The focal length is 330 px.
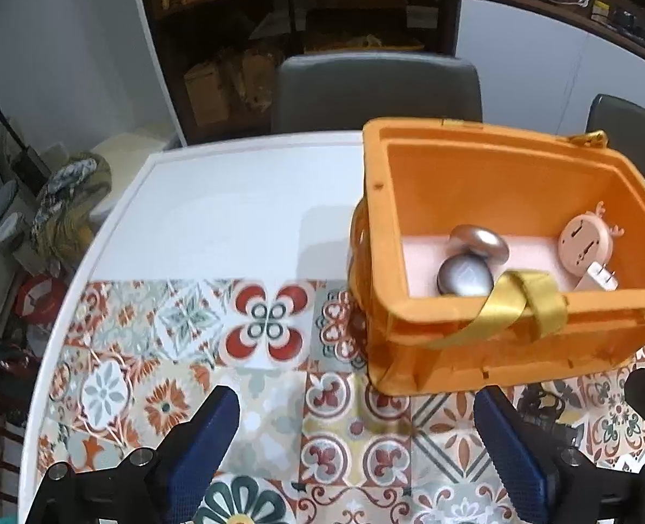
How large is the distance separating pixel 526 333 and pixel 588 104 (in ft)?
3.451

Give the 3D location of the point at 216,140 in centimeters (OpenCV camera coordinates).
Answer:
(-38.6, -44.1, 110.2)

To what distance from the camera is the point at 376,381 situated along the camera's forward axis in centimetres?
25.8

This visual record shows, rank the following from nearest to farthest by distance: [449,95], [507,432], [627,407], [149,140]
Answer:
[507,432] → [627,407] → [449,95] → [149,140]

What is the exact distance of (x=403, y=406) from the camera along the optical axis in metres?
0.258

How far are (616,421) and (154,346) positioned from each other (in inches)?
19.57

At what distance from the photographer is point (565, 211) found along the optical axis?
30.3 centimetres

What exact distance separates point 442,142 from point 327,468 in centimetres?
29.5

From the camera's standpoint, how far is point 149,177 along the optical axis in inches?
20.93

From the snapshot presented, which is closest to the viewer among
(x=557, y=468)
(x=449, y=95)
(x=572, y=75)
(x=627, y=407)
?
(x=557, y=468)

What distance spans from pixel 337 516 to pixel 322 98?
1.963 ft

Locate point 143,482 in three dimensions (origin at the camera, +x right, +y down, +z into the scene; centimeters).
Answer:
(-4.7, 5.2, 6.0)

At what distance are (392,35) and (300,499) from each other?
1.215 metres

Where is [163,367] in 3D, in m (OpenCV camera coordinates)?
(-0.167, 0.103, 0.305)

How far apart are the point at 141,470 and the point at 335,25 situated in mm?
1334

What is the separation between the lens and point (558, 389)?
0.242 metres

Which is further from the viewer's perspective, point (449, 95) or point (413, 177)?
point (449, 95)

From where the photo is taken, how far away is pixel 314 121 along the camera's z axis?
56.6 cm

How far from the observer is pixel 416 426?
0.246 metres

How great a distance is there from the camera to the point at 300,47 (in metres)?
0.828

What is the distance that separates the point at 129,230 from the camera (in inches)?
17.64

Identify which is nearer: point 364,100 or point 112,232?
point 112,232

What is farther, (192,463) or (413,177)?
(413,177)
